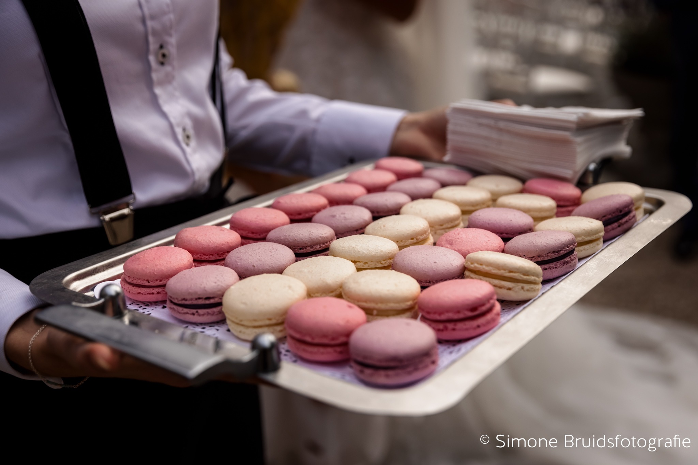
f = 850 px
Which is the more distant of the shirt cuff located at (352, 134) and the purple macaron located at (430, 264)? the shirt cuff
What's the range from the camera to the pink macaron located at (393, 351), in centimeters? 44.8 centimeters
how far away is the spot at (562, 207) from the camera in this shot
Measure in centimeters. 66.6 centimeters
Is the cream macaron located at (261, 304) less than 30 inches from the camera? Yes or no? yes
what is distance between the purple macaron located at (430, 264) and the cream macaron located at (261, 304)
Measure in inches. 4.5 inches
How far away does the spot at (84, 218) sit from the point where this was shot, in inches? 23.1 inches
